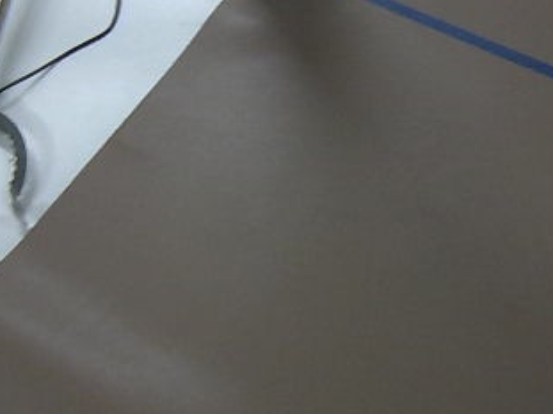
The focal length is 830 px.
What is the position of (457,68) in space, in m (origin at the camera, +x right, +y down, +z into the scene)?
(0.127, -0.098, 0.571)

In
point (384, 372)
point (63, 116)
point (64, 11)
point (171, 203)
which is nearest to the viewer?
point (384, 372)

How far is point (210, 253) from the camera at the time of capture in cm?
53.7

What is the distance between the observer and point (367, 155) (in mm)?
550

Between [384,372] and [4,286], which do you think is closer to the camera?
[384,372]

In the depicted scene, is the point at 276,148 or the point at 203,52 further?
the point at 203,52

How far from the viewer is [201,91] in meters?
0.597

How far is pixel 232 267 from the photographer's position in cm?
52.9

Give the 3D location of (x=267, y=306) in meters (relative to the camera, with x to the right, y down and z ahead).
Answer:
(-0.005, 0.061, 0.513)

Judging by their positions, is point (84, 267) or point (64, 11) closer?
point (84, 267)

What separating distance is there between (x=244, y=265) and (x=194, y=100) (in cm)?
13.5

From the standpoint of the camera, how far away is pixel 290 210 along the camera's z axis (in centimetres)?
54.1

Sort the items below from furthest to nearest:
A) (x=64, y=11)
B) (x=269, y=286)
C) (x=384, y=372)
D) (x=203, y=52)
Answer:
(x=64, y=11) → (x=203, y=52) → (x=269, y=286) → (x=384, y=372)

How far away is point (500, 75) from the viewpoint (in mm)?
562

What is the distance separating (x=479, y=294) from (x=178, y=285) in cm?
18.7

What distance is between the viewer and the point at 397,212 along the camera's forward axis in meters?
0.527

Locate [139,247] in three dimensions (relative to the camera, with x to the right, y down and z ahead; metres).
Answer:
(-0.087, 0.026, 0.547)

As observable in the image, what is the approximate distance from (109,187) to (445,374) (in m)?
0.256

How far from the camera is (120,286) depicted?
1.759 ft

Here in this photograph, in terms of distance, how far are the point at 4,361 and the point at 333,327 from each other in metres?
0.200

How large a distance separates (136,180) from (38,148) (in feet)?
0.509

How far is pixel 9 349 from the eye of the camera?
1.737 ft

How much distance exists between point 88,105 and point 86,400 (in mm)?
281
